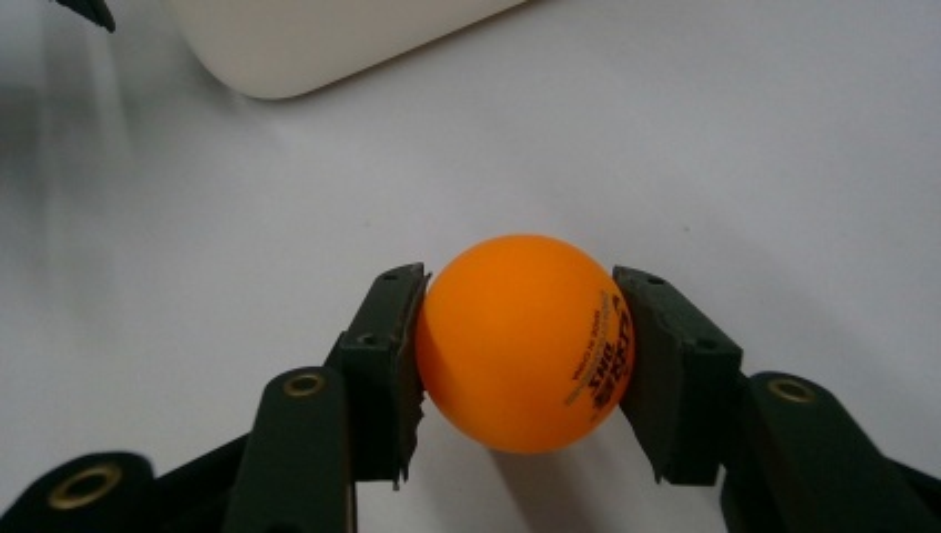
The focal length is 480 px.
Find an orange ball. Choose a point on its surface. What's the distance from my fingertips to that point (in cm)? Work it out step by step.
Where the fingertips would meet: at (507, 294), depth ≈ 11.2 cm
Orange ball: at (524, 336), depth ≈ 6.5 cm
Ahead = object depth - fingertip depth = 6.5 - 11.2 = -4.7 cm
Right of the fingertips ≈ -0.1 cm
Down from the fingertips ≈ 0.3 cm
Straight-line distance = sqrt(ahead^2 + right^2 + down^2) = sqrt((-4.7)^2 + (-0.1)^2 + 0.3^2) = 4.7 cm
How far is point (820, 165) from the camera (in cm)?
16.1
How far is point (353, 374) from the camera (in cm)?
6.3
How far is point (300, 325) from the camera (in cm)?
15.0
